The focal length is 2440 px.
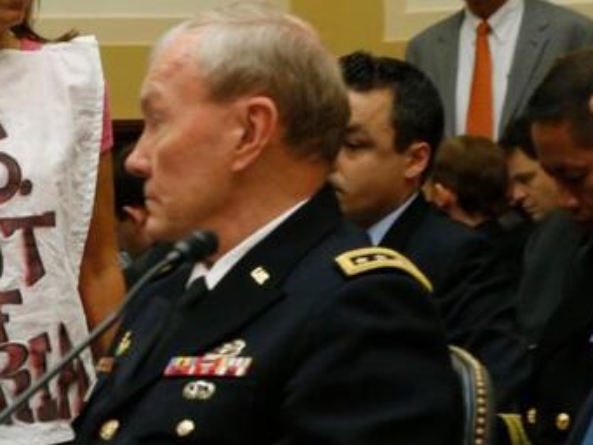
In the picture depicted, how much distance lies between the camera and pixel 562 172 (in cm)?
418

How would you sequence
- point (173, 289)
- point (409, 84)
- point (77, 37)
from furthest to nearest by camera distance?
point (409, 84) → point (77, 37) → point (173, 289)

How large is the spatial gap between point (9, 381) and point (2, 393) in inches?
0.8

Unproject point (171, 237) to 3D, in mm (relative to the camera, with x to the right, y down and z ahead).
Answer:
(-156, 18, 3053)

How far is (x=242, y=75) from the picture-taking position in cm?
301

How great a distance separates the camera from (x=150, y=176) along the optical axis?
10.0 feet

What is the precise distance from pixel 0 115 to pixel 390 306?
1.19 meters

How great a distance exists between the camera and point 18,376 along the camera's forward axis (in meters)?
3.72

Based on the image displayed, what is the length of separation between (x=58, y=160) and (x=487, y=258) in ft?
3.59

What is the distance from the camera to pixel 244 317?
2.87 meters

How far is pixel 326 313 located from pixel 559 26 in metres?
5.10

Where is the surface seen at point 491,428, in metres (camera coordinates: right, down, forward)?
(0.22, 0.23, 2.76)

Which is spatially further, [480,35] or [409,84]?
[480,35]

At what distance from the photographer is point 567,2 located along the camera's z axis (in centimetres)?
830

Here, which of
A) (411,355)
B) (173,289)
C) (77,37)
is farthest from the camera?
(77,37)

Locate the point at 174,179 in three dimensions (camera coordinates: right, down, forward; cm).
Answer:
(-15, -5, 303)

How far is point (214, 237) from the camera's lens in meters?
2.62

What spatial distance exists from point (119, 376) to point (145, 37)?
567cm

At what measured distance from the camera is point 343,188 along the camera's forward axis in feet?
16.2

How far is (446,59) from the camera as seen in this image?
7898mm

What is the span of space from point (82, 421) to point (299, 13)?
5.89 metres

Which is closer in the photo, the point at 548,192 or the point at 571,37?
the point at 548,192
